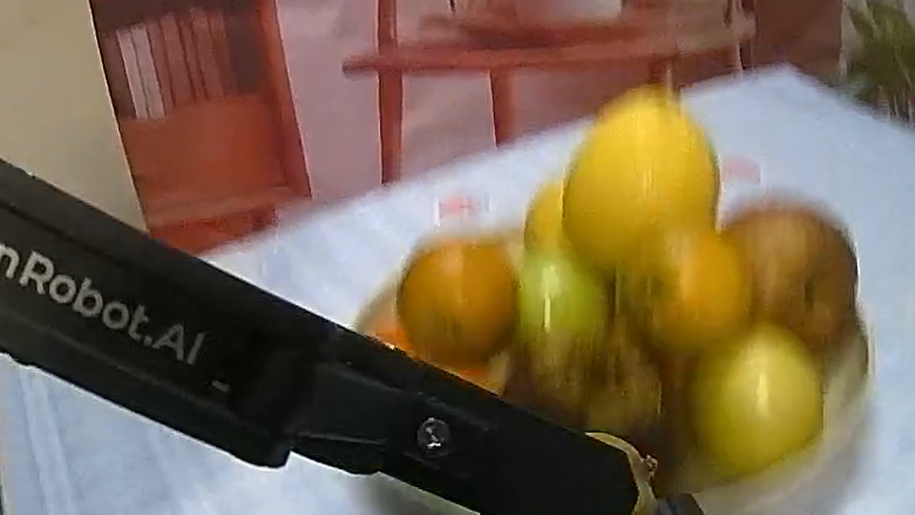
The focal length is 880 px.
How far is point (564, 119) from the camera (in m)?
0.99
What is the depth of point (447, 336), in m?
0.28
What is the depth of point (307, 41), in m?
0.88
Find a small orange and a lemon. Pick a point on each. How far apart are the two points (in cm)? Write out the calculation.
Small orange: pixel (458, 295), depth ≈ 27.7 cm
Lemon: pixel (646, 173), depth ≈ 27.8 cm
Gap across the image ≈ 7.1 cm
Depth gap = 27.8 − 27.7 = 0.1 cm
Total distance = √(gap across the image² + depth gap²) = √(7.1² + 0.1²) = 7.1 cm
